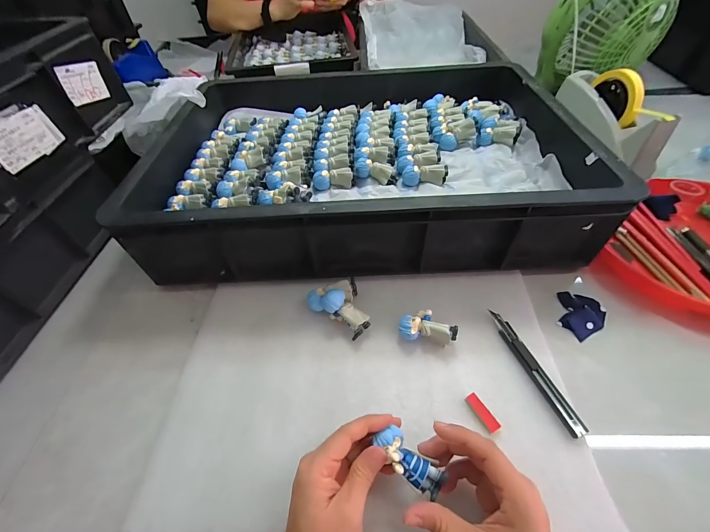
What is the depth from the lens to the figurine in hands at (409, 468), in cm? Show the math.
Opposite edges: (374, 433), (439, 492)
Physical span across the line of sight ~ 7.0 cm
Span in pixels = sqrt((439 - 374)**2 + (492 - 433)**2) = 88 px
Focal length ~ 310 px
Distance from the camera = focal length * physical span / span in pixels = 310 * 7.0 / 88 = 24.7 cm
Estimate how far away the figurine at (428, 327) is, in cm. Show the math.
Opposite edges: (399, 323), (458, 330)
Physical span across the line of sight ~ 6.7 cm
Span in pixels = sqrt((458 - 399)**2 + (330 - 323)**2) = 59 px
Distance from the camera = focal length * physical span / span in pixels = 310 * 6.7 / 59 = 35.2 cm
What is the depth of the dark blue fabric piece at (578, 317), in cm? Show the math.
Opposite edges: (580, 295), (580, 342)
Physical span across the line of sight ~ 5.7 cm
Span in pixels = 342 - 295 = 47 px
Distance from the camera = focal length * physical span / span in pixels = 310 * 5.7 / 47 = 37.6 cm
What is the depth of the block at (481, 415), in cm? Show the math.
Opposite edges: (468, 394), (496, 431)
Physical span across the line of sight ~ 4.6 cm
Span in pixels = sqrt((496 - 468)**2 + (431 - 394)**2) = 46 px
Distance from the camera = focal length * physical span / span in pixels = 310 * 4.6 / 46 = 31.0 cm
